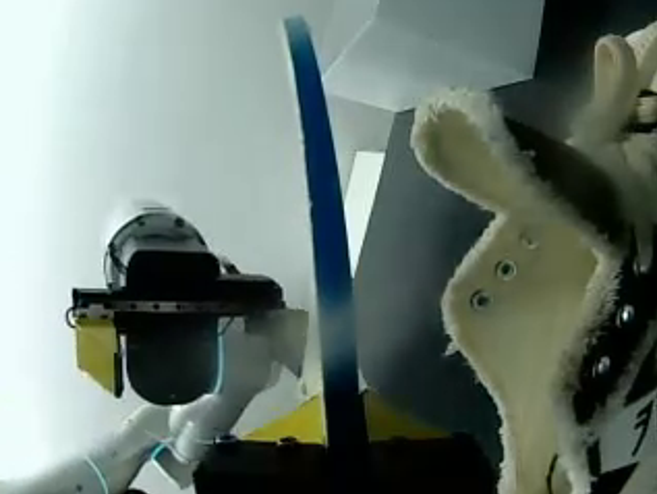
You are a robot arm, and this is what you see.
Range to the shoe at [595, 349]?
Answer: 10.9 centimetres.
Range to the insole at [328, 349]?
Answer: 9.4 centimetres.
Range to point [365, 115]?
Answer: 151.6 centimetres.
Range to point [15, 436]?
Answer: 154.7 centimetres.
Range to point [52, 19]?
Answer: 127.2 centimetres.
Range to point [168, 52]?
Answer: 137.4 centimetres.
